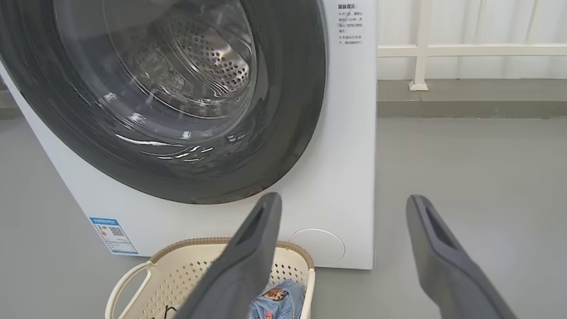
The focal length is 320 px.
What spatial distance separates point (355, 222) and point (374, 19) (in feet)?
1.061

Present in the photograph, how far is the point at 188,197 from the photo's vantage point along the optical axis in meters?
0.539

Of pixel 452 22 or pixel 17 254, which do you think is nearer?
pixel 17 254

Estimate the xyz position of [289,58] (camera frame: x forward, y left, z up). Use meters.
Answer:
(0.373, -0.007, 0.118)

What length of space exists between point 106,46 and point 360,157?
42.1cm

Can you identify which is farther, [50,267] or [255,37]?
[50,267]

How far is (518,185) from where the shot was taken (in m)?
0.734

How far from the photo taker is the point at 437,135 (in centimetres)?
99.9

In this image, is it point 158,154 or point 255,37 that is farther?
point 158,154

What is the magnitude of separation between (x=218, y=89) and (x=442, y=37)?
0.948 m

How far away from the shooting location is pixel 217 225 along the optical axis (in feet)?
2.008

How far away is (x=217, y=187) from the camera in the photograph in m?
0.505

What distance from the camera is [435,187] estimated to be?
785 mm

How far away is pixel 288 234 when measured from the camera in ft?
1.912

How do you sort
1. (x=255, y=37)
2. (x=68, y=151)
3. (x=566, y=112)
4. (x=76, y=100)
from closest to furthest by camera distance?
1. (x=255, y=37)
2. (x=76, y=100)
3. (x=68, y=151)
4. (x=566, y=112)

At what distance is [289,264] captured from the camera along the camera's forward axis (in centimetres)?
55.0

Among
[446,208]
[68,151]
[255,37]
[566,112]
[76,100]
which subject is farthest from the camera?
[566,112]

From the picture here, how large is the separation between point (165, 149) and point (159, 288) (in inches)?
9.15

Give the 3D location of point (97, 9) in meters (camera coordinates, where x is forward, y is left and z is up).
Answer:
(0.483, 0.262, 0.213)

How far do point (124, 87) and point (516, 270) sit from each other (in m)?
0.758

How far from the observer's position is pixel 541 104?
0.972m

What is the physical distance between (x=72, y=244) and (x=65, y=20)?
560 mm

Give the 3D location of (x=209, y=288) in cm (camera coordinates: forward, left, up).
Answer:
(7.9, 1.7, -3.0)
